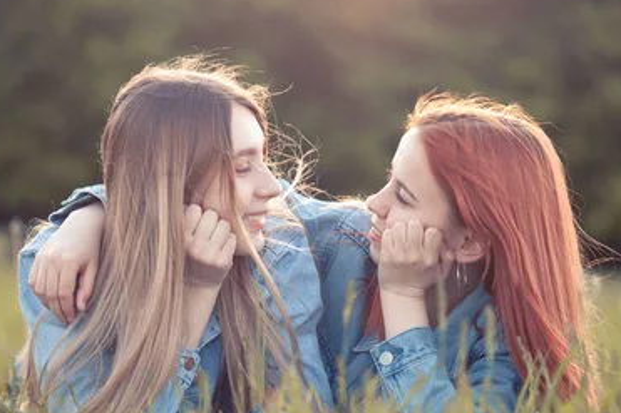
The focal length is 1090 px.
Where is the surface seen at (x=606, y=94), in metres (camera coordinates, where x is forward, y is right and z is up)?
(13.87, 3.79, 1.43)

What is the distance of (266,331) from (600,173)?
12197mm

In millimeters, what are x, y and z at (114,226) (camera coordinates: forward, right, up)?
(3033, -545, -56)

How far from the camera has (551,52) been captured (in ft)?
45.9

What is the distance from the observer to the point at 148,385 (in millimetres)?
2782

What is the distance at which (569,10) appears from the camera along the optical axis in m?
14.4

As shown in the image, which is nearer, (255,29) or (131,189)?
(131,189)

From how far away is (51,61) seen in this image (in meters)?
14.3

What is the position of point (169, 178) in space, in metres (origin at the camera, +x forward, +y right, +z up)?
(2.98, -0.39, 0.08)

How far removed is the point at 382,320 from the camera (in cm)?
322

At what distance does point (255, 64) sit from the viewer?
13783 millimetres

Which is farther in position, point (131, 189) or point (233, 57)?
point (233, 57)

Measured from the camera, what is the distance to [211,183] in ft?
9.95

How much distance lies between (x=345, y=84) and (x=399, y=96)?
28.1 inches

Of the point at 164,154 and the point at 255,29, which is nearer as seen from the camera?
the point at 164,154

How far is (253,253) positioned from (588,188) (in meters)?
12.1

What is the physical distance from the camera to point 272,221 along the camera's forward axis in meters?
3.30

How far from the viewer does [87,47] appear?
1393 cm

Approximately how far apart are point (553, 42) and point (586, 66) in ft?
2.17

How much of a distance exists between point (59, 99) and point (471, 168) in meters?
12.0

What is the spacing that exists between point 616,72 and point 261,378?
501 inches
